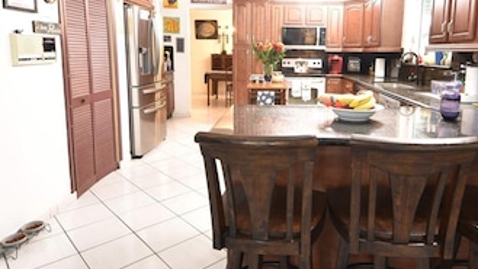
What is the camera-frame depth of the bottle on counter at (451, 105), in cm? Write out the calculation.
Opposite edges: (449, 90), (449, 121)
True size across the view: about 18.5 cm
Size in pixels = 121 - 90 = 31 px
Focal length: about 320 px
Depth = focal length * true size / size in pixels = 320 * 18.5 / 31 = 191.0 cm
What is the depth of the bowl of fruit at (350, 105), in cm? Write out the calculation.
Opposite edges: (319, 103), (376, 99)
True size across the view: about 32.1 cm
Size in pixels = sqrt((376 - 319)^2 + (103 - 99)^2) = 57 px
Depth = focal length * true size / size in pixels = 320 * 32.1 / 57 = 180.2 cm
